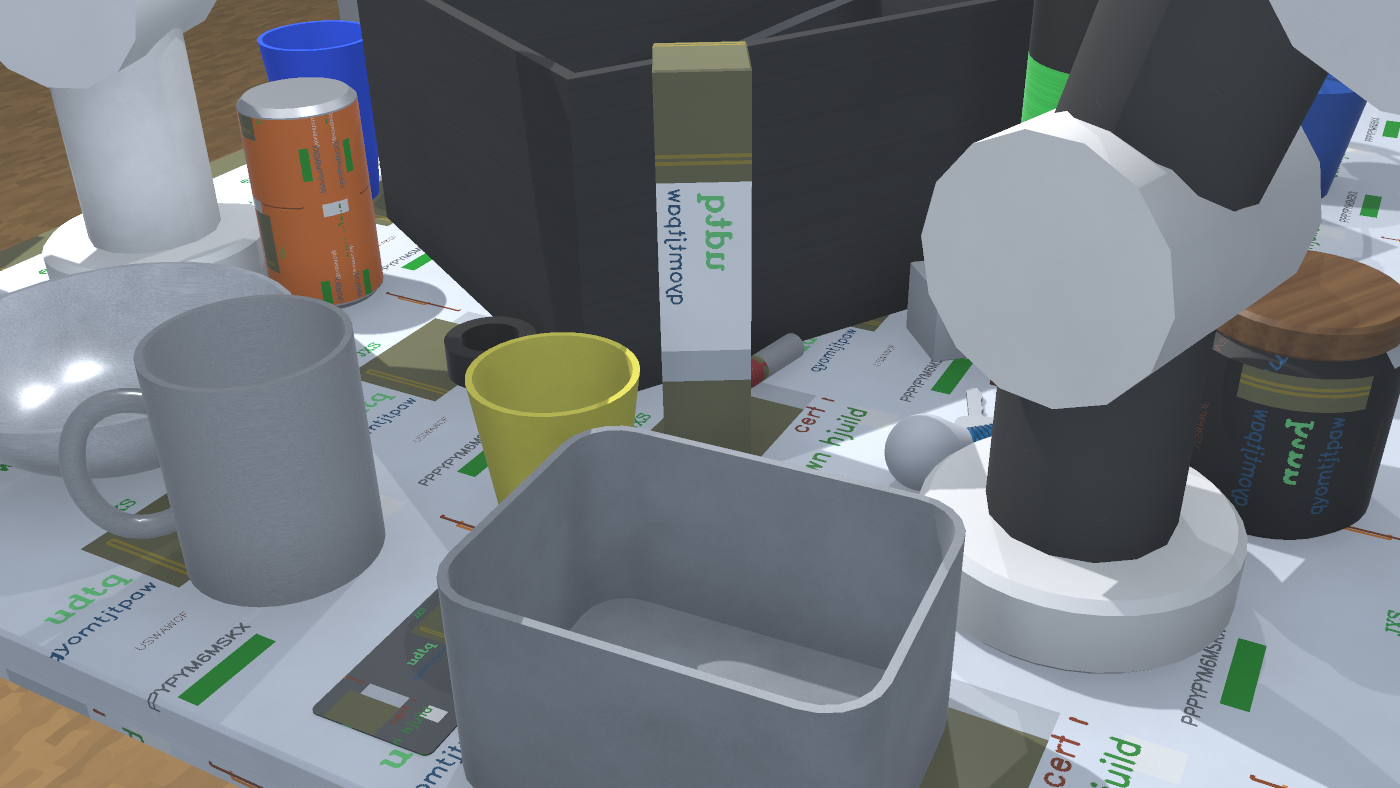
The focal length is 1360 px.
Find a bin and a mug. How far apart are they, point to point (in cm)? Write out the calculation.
Bin: at (707, 601), depth ≈ 53.6 cm
Mug: at (249, 449), depth ≈ 51.9 cm
Offset in the image plane ≈ 18.6 cm
Depth offset = 53.6 - 51.9 = 1.7 cm
Distance = sqrt(offset in the image plane^2 + depth offset^2) = sqrt(18.6^2 + 1.7^2) = 18.7 cm
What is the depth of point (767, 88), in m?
0.667
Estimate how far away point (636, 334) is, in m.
0.690
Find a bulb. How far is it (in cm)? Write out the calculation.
Location: (926, 446)
Opposite edges: (915, 414), (947, 456)
Apparent size = sqrt((947 - 915)^2 + (456 - 414)^2) = 53 px
Real size ≈ 2.4 cm
Distance from the camera = focal length * real size / apparent size = 1360 * 2.4 / 53 = 61.6 cm
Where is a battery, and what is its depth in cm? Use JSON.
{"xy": [775, 357], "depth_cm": 71.1}
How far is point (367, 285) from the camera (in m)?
0.799
